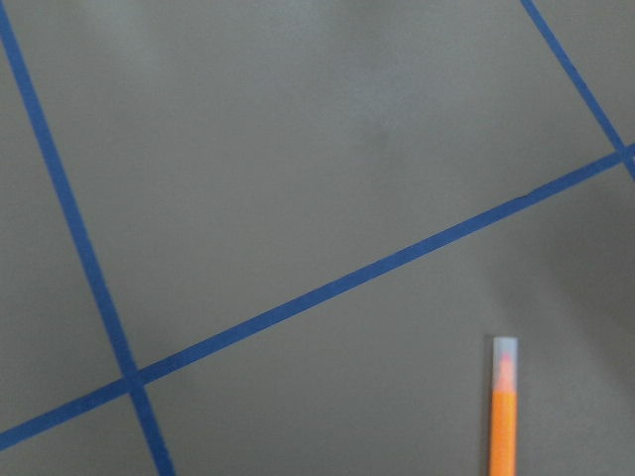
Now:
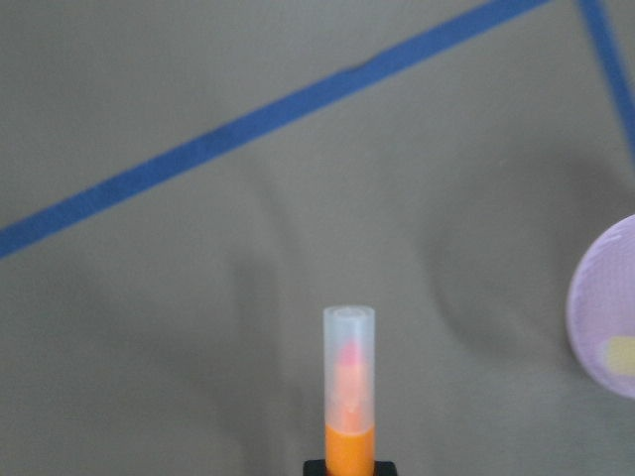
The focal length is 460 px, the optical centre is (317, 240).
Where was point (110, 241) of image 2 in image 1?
[399, 285]
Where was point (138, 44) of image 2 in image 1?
[412, 181]
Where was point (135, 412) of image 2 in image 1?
[413, 389]
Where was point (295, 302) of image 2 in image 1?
[502, 322]
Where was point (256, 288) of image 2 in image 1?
[479, 313]
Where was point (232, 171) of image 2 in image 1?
[463, 247]
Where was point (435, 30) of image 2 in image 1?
[561, 176]
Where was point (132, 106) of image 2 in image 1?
[409, 212]
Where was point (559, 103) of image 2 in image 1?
[629, 213]
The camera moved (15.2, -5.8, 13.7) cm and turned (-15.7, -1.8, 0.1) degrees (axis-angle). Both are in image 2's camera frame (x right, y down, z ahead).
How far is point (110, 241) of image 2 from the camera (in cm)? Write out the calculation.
Match in image 1: (399, 285)
Lens distortion: small
Corrected for the turn = (399, 285) rotated by (15.7, 1.8, -0.1) degrees = (415, 158)
Disparity in x = 415 - 110 = 305 px
Pixels from centre = 415 - 317 = 98 px
Depth = (focal length * move right - pixels from centre * move ahead) / disparity = (460 * 15.2 - 98 * 13.7) / 305 = (6992 - 1342.6) / 305 = 5649.4 / 305 = 18.5 cm
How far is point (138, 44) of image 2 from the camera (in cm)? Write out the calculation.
Match in image 1: (412, 181)
Lens distortion: small
Corrected for the turn = (412, 181) rotated by (15.7, 1.8, -0.1) degrees = (435, 43)
Disparity in x = 435 - 138 = 297 px
Pixels from centre = 435 - 317 = 118 px
Depth = (focal length * move right - pixels from centre * move ahead) / disparity = (460 * 15.2 - 118 * 13.7) / 297 = (6992 - 1616.6) / 297 = 5375.4 / 297 = 18.1 cm
